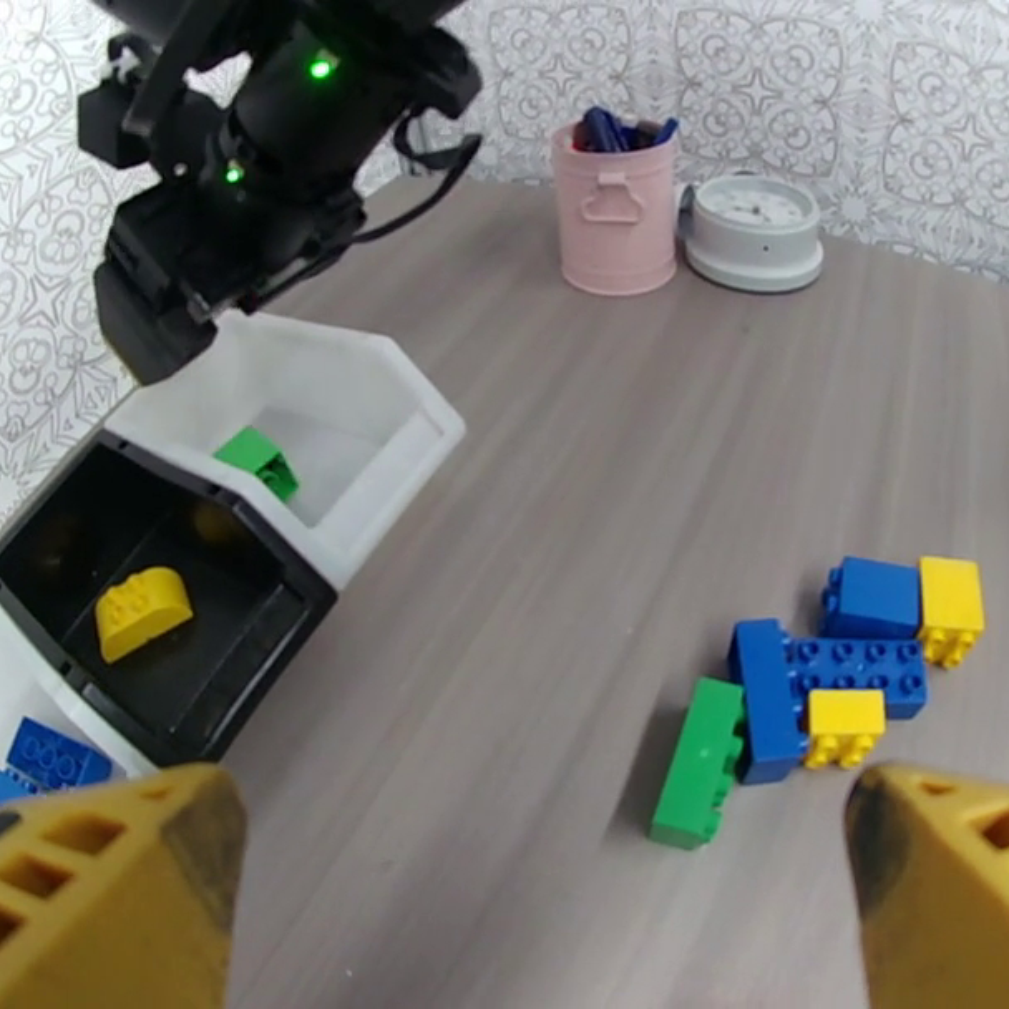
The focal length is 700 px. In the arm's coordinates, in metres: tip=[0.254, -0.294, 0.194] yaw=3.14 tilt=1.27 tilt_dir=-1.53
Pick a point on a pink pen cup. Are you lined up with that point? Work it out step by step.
Pink pen cup: at (614, 209)
Going straight down, the gripper lands at: (590, 950)
Offset right in the image ≈ 0.047 m
Offset up in the image ≈ 0.422 m
Image right, in the arm's axes = (cos(yaw), sin(yaw)) = (cos(3.14), sin(3.14)) = (-1.000, 0.002)
Image up, in the arm's axes = (-sin(yaw), cos(yaw)) = (-0.002, -1.000)
Move = offset right × image right + offset up × image up = 0.047 × (-1.000, 0.002) + 0.422 × (-0.002, -1.000) = (-0.048, -0.422) m
Goal = tip + move = (0.254, -0.294) + (-0.048, -0.422) = (0.206, -0.716) m
Length of the move = √((-0.048)² + (-0.422)²) = 0.425 m
Lined up (within 0.02 m)? 0.425 ≥ 0.02, so no
